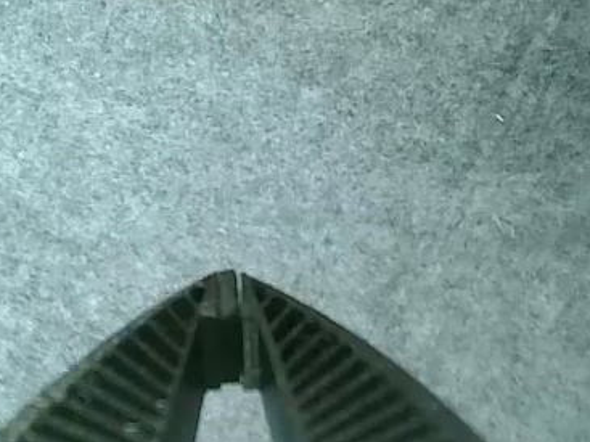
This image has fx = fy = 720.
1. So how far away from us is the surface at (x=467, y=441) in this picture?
9.0 cm
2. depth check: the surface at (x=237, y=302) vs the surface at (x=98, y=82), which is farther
the surface at (x=98, y=82)
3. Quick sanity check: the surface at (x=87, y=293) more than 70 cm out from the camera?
no
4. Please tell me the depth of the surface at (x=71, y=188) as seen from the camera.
28.1 cm
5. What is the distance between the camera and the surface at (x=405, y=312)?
26.8 cm
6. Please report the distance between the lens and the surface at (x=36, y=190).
28.3 cm
